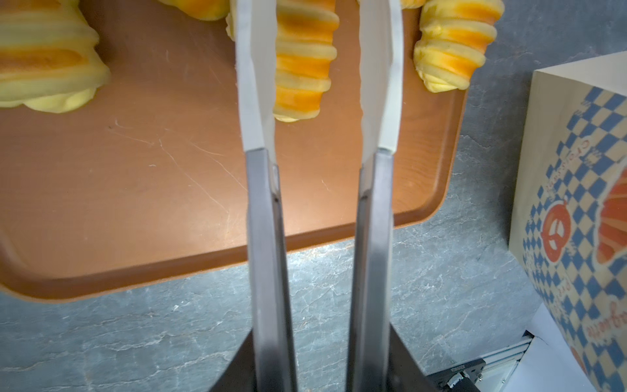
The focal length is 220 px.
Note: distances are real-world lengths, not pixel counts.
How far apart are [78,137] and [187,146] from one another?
0.059 meters

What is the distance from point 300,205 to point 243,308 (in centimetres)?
11.8

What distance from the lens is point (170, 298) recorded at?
195mm

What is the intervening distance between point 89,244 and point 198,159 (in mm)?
94

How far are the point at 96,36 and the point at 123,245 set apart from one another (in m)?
0.128

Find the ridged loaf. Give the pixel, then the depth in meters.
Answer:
(305, 57), 0.135 meters

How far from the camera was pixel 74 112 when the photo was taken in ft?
0.433

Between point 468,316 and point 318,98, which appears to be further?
point 468,316

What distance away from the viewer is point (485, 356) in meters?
0.521

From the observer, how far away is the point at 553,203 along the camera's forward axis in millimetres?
233

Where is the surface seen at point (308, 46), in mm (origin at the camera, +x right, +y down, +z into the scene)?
(-6, -82, 133)

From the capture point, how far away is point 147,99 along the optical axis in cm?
14.2

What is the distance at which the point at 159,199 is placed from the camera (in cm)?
16.3

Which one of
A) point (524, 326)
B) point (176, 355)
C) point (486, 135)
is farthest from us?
point (524, 326)

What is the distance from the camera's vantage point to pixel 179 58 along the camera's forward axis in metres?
0.141

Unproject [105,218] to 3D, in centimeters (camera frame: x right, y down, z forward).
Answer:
(-15.0, 1.7, 15.5)

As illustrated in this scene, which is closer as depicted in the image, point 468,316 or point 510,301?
point 468,316

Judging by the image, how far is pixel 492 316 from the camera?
1.497 feet
